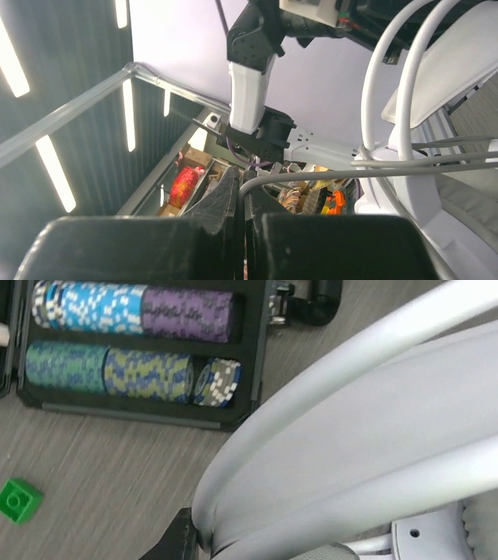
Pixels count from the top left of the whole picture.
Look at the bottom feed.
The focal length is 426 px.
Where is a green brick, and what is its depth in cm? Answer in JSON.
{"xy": [17, 500], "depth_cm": 40.4}
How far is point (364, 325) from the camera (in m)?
0.373
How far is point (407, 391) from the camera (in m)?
0.094
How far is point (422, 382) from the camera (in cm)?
9.3
